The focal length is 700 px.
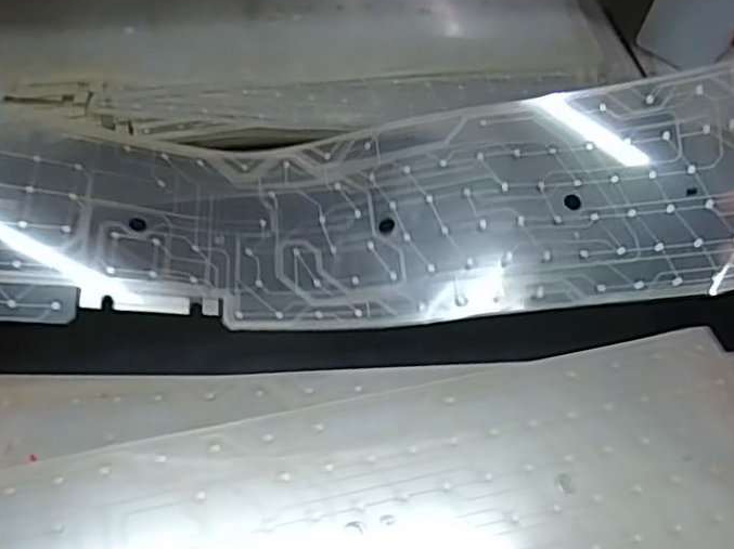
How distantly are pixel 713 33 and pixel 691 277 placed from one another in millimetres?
234

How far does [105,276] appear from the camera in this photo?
1.040ft

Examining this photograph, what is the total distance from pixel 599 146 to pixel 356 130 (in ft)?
0.415

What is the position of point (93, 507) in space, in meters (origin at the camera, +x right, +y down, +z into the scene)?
(-0.111, 0.095, 0.282)

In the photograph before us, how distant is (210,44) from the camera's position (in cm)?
41.3

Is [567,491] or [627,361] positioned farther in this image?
[627,361]

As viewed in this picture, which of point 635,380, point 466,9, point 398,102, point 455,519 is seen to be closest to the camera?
point 455,519

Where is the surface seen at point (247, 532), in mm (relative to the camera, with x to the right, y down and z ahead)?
(-48, 103, 280)

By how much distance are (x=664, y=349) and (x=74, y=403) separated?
28.1 centimetres

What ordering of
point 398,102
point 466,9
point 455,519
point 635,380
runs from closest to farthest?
point 455,519, point 635,380, point 398,102, point 466,9

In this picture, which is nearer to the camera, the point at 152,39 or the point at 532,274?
the point at 532,274

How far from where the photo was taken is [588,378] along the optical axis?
333 millimetres

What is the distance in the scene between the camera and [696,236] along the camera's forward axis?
345mm

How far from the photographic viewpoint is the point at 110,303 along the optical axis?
1.025 ft

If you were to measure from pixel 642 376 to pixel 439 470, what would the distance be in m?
0.112

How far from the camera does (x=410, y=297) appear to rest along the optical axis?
0.336m

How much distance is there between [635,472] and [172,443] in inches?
7.94

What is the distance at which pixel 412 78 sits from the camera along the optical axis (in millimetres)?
406

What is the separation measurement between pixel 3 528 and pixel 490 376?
0.216 meters

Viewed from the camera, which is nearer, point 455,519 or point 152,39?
point 455,519

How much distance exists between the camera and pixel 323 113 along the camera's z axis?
388mm

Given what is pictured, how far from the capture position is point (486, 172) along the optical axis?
353 mm

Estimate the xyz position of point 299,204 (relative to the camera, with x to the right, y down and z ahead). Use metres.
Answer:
(-0.035, -0.037, 0.366)
